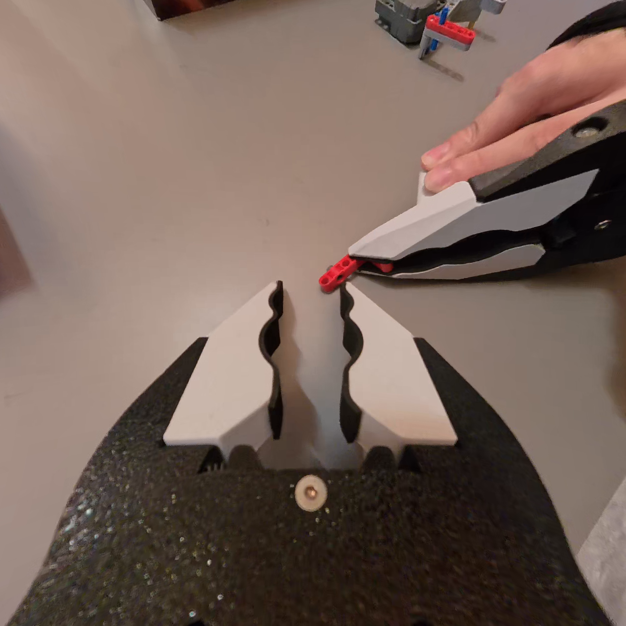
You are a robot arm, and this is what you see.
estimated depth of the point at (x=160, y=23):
22.0 cm
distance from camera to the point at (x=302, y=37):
22.6 cm
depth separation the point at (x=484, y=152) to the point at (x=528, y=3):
13.9 cm
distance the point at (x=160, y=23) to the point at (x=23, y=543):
36.1 cm
